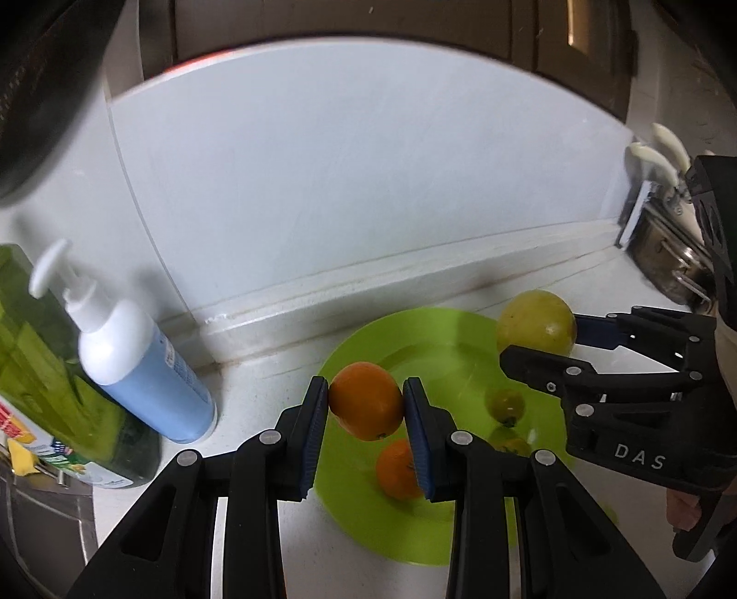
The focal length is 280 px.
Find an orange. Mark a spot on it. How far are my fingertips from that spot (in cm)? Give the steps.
Where the fingertips would meet: pixel (364, 386), depth ≈ 13.1 cm
Orange: pixel (364, 396), depth ≈ 10.4 cm
Ahead = object depth - fingertip depth = 10.4 - 13.1 = -2.7 cm
Right of the fingertips ≈ 0.0 cm
Down from the fingertips ≈ -0.3 cm
Straight-line distance = √(ahead² + right² + down²) = √((-2.7)² + 0.0² + (-0.3)²) = 2.7 cm
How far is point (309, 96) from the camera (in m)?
0.137
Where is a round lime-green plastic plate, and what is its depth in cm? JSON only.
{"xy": [449, 348], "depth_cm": 24.8}
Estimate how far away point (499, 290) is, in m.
0.312
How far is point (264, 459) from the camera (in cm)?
6.5
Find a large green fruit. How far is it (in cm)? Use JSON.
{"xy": [535, 321], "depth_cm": 12.9}
